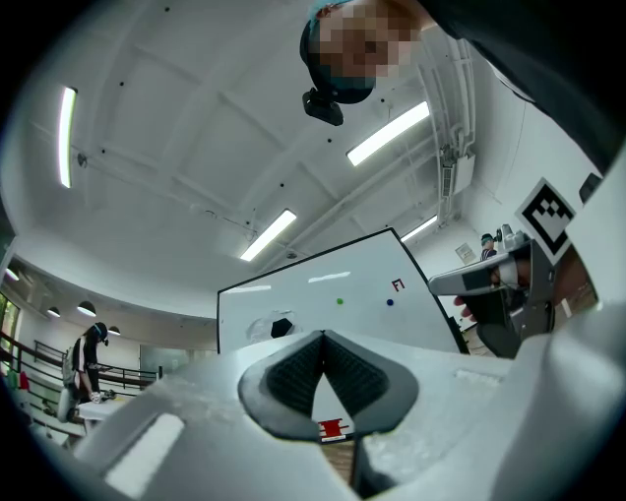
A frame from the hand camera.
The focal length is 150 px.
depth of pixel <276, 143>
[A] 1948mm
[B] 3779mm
[A] 1948mm
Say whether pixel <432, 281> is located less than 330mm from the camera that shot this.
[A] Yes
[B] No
[A] Yes
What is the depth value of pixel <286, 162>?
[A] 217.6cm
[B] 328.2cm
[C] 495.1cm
[A] 217.6cm
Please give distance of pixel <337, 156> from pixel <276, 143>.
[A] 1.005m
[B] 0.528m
[A] 1.005m
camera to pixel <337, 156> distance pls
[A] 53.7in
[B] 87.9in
[B] 87.9in
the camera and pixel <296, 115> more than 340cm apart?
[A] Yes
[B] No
[B] No
